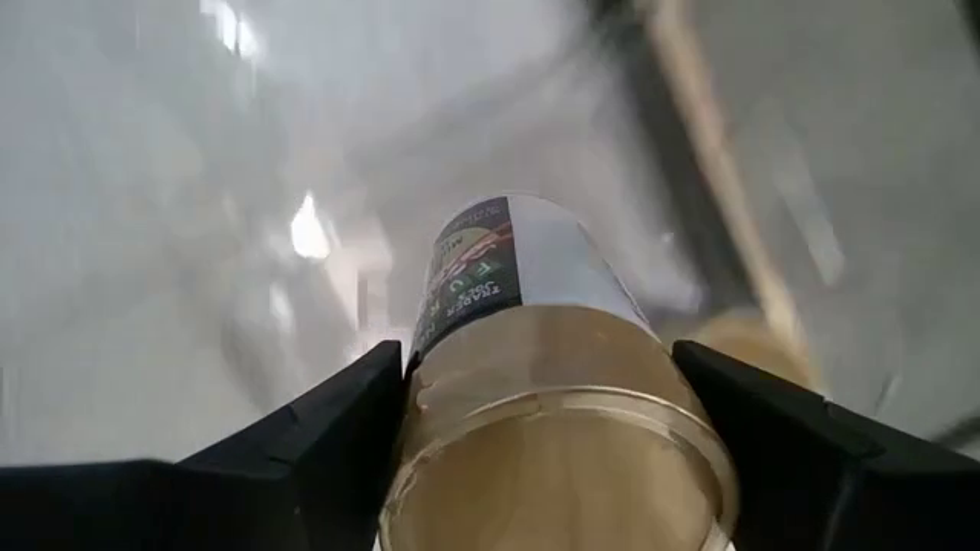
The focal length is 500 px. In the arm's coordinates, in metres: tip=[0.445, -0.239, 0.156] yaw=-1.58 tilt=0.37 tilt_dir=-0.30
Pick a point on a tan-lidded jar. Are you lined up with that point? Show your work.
Tan-lidded jar: at (562, 452)
Spot straight below the gripper: (545, 361)
Gap right in the image ≈ -0.005 m, after correcting for the viewing angle (in raw pixels, the point is right of the landing spot)
Gap up in the image ≈ -0.006 m
Image right, in the arm's axes = (cos(yaw), sin(yaw)) = (cos(-1.58), sin(-1.58)) = (-0.009, -1.000)
Image up, in the arm's axes = (-sin(yaw), cos(yaw)) = (1.000, -0.009)
Move = gap right · image right + gap up · image up = -0.005 · (-0.009, -1.000) + (-0.006) · (1.000, -0.009) = (-0.006, 0.005) m
Target = tip + move = (0.445, -0.239) + (-0.006, 0.005) = (0.439, -0.234) m
Length of the move = √((-0.006)² + 0.005²) = 0.008 m
Lined up (within 0.02 m)? 0.008 < 0.02, so yes
